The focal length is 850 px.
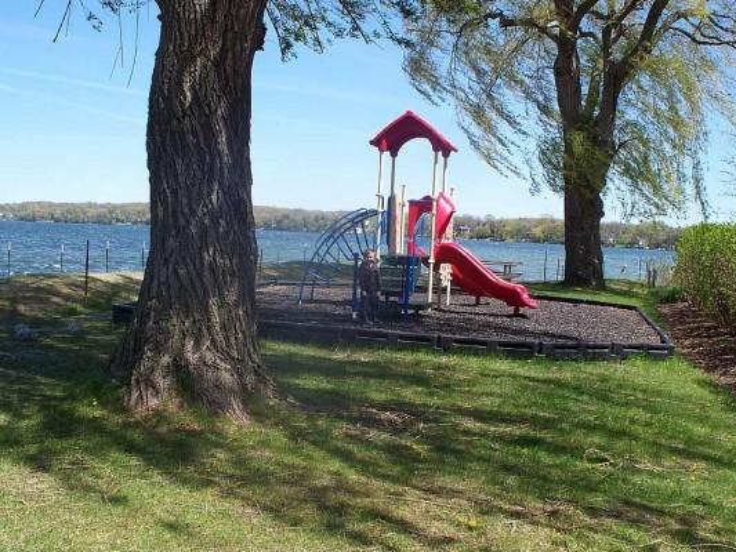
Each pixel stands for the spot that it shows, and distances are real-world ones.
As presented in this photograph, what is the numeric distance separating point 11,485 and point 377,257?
7648mm

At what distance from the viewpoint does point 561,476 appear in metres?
5.32

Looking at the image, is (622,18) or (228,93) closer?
(228,93)

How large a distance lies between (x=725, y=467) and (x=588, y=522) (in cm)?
181

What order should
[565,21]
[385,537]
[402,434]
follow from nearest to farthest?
[385,537] < [402,434] < [565,21]

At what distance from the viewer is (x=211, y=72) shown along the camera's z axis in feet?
20.6

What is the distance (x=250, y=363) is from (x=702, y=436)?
357 cm

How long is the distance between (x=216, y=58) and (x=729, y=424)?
16.9ft

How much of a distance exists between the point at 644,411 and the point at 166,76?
4828mm

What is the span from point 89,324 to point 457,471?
7.54 metres

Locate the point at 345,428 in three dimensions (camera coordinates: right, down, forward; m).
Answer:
(-0.16, 1.12, 6.22)

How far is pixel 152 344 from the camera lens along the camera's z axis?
6230 millimetres

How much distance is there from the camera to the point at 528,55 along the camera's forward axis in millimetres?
24926

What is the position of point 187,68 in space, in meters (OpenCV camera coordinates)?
(-1.33, -1.53, 6.23)

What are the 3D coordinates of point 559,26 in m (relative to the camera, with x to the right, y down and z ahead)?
(5.13, -6.66, 22.64)

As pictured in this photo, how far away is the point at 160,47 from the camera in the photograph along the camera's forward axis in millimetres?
6355

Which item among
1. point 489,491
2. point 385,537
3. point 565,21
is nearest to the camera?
point 385,537

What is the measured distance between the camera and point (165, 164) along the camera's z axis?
631 cm

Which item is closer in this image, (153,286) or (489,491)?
(489,491)

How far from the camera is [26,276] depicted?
56.0 ft

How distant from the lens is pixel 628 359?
10274 mm

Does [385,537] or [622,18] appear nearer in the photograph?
[385,537]

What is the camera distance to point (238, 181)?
21.4ft
